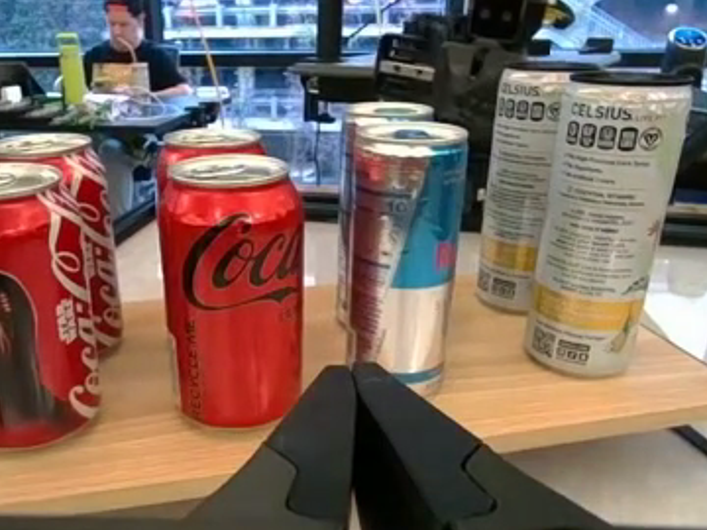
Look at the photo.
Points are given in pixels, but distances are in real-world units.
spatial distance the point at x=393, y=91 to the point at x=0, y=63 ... 2387mm
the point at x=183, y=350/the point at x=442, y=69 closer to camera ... the point at x=183, y=350
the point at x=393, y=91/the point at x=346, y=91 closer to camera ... the point at x=393, y=91
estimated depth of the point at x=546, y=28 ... 552mm
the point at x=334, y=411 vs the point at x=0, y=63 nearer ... the point at x=334, y=411
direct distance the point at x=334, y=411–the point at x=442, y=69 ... 489mm
